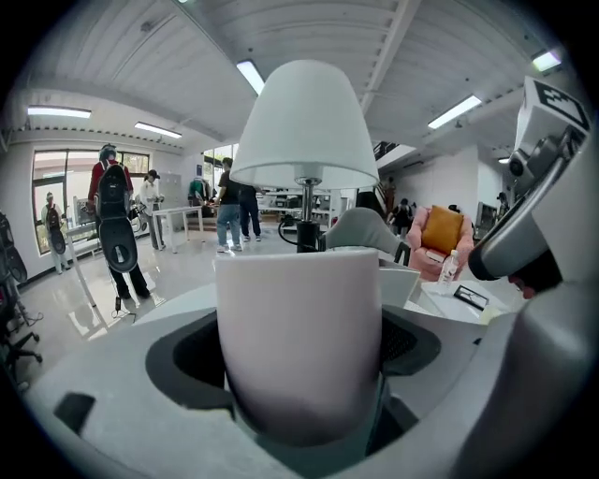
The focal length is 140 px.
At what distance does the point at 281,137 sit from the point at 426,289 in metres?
0.93

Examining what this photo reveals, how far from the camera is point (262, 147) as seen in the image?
4.38 inches

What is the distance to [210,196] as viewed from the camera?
4841 millimetres

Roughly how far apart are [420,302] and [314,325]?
93.8cm

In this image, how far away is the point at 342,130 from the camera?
0.374 feet

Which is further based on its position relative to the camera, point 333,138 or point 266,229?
point 266,229

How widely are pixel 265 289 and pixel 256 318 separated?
1.5 centimetres

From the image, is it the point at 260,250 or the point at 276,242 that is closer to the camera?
the point at 260,250

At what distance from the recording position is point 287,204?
3432 millimetres

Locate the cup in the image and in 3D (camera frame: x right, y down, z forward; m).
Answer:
(299, 328), at (0.000, 0.037, 0.053)

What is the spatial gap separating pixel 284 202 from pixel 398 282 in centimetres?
345.6

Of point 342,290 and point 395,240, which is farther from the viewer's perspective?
point 395,240

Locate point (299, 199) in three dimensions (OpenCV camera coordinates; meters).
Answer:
(-0.011, -0.976, 3.422)

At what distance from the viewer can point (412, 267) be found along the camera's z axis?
44.04 inches

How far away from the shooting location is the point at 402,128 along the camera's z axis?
2546mm

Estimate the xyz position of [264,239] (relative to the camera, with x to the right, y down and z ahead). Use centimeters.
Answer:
(-75.8, 2.0, 300.4)

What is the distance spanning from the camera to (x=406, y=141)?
2.86 metres

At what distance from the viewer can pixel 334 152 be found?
109 millimetres
